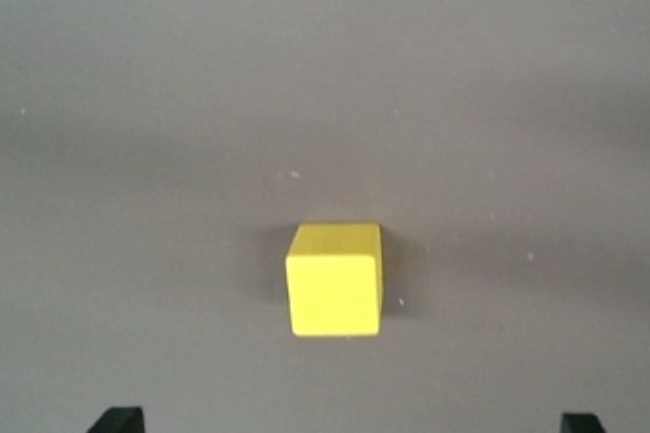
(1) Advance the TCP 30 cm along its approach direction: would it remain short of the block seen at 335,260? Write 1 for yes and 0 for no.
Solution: 0
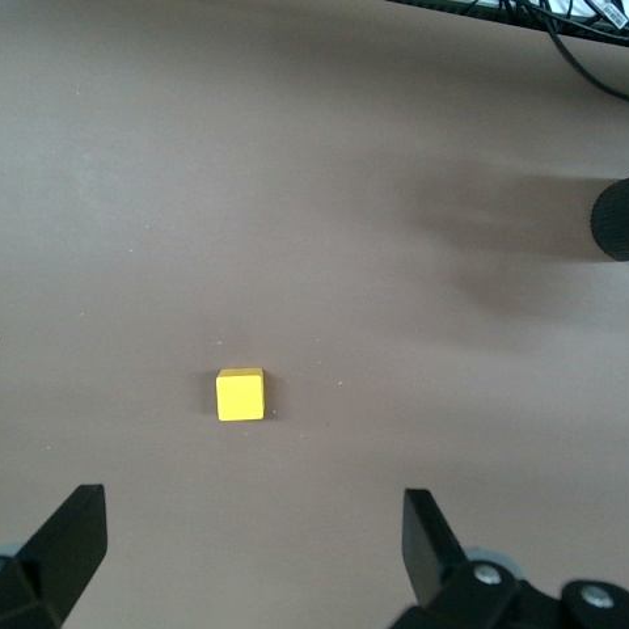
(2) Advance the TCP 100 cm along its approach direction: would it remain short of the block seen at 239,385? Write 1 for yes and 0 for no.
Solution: 0
